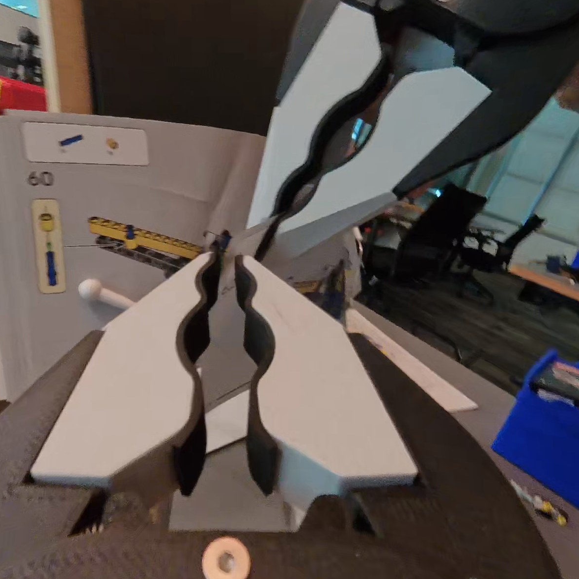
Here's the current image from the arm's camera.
Of the instruction booklet near (119,190) and the spot at (38,409), which one is farther from the camera? -> the instruction booklet near (119,190)
Of the spot at (183,306) and the spot at (478,317), which one is farther from the camera? -> the spot at (478,317)
Of the spot at (36,126) and the spot at (118,320), which one is farther from the camera? -> the spot at (36,126)
How much is the distance from the spot at (478,317) to the instruction booklet near (119,190)? -> 4.116 metres
What's the camera depth reading for the spot at (68,112)? -> 0.164 metres
How far into the scene is the spot at (92,293), counting from the camera? -> 0.171 metres
Estimate, in the real 3D scene, the distance from the spot at (183,306) to the spot at (68,112). -> 0.126 metres
